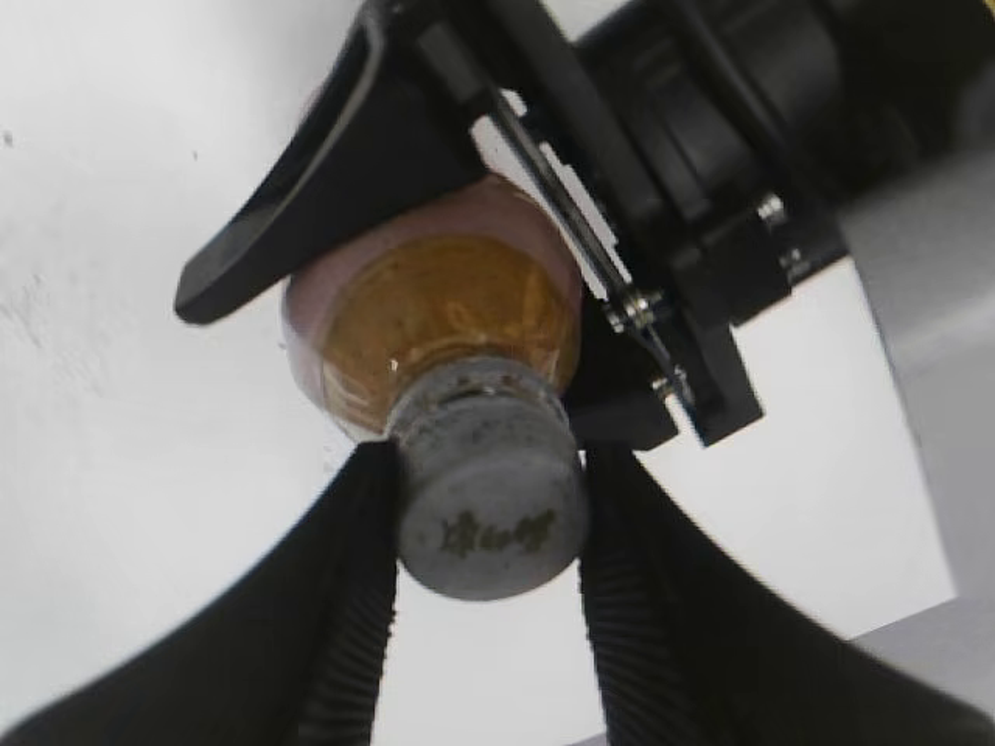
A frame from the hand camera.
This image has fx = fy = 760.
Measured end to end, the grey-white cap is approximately 3 centimeters.
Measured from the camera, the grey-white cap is 10 centimeters away.
